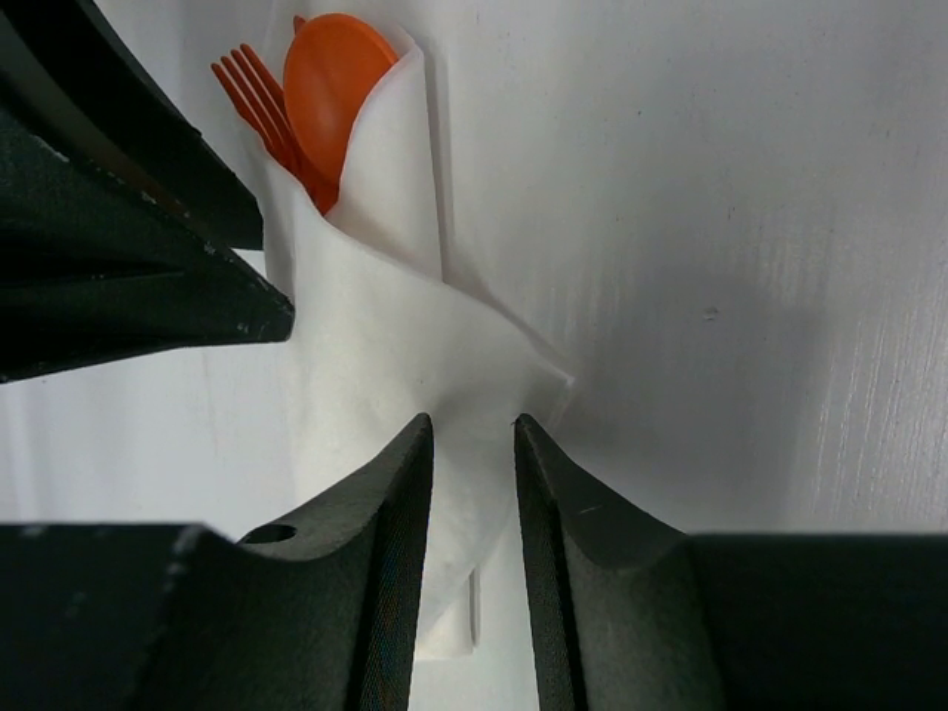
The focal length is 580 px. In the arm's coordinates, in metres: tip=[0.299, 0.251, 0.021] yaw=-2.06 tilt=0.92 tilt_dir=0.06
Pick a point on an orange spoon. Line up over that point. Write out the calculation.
Orange spoon: at (336, 58)
Where the gripper would land: (499, 416)
Error right in the picture ≈ -0.043 m
Error up in the picture ≈ 0.097 m
Picture right, in the arm's axes = (cos(yaw), sin(yaw)) = (cos(-2.06), sin(-2.06)) = (-0.470, -0.883)
Picture up, in the arm's axes = (-sin(yaw), cos(yaw)) = (0.883, -0.470)
Move = error right × picture right + error up × picture up = -0.043 × (-0.470, -0.883) + 0.097 × (0.883, -0.470) = (0.106, -0.008) m
Goal = tip + move = (0.299, 0.251) + (0.106, -0.008) = (0.405, 0.243) m
Distance to move = √(0.106² + (-0.008)²) = 0.106 m
Lined up before moving (within 0.02 m)? 0.106 ≥ 0.02, so no
